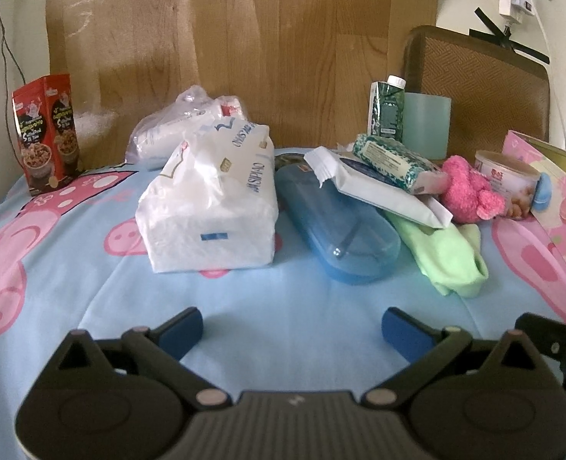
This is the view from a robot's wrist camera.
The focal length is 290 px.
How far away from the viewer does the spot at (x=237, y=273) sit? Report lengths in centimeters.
18 cm.
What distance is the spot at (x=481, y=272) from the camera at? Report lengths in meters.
0.14 m.
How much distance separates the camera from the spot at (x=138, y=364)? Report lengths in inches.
3 in.
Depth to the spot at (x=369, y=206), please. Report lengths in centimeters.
18 cm.
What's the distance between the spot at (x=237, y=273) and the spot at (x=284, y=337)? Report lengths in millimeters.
58 mm.
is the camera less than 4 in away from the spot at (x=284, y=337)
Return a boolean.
False
